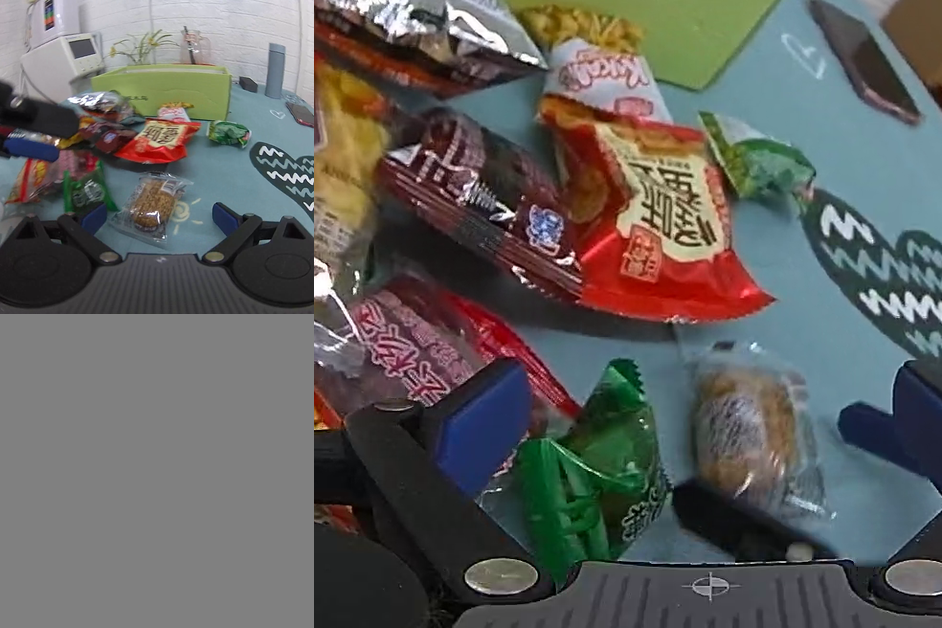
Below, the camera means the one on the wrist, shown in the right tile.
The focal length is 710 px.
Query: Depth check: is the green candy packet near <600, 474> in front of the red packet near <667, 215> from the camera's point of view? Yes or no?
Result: Yes
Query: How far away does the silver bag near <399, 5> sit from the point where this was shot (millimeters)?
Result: Around 192 millimeters
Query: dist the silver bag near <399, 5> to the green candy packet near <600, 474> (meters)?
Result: Around 0.146 meters
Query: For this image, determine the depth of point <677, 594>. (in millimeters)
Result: Around 64 millimeters
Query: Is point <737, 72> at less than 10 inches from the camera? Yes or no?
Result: No
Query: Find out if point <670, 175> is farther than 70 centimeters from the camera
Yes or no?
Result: No
